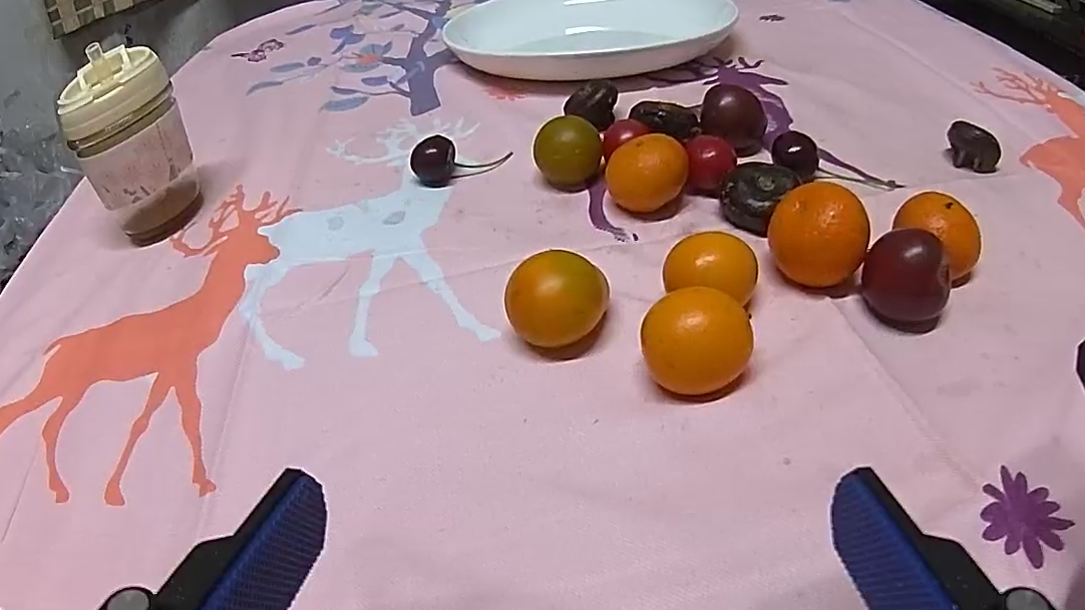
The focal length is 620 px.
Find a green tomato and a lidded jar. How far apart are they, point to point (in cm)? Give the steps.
Green tomato: at (569, 151), depth ~ 31.6 cm
Lidded jar: at (130, 146), depth ~ 29.8 cm
Difference in the image plane ~ 27.1 cm
Depth difference = 31.6 - 29.8 = 1.8 cm
Distance = sqrt(difference in the image plane**2 + depth difference**2) = sqrt(27.1**2 + 1.8**2) = 27.2 cm
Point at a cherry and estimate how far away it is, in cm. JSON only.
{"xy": [433, 159], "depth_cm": 33.9}
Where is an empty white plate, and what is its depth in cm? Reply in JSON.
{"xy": [592, 28], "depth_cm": 54.1}
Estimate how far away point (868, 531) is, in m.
0.092
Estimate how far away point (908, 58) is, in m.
0.448
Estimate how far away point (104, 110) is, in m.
0.278
